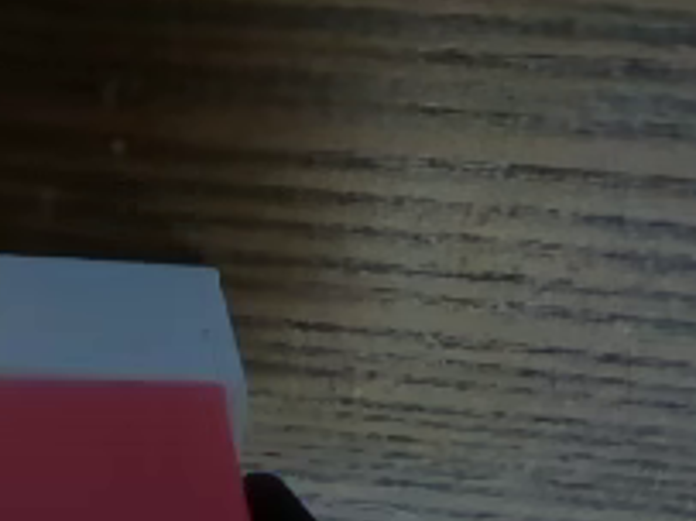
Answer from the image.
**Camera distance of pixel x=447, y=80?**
12 centimetres

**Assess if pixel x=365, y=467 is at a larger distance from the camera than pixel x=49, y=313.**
yes

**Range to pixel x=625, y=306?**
14 centimetres

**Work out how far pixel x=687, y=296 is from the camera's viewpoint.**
14 centimetres

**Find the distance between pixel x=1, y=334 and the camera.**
11 centimetres

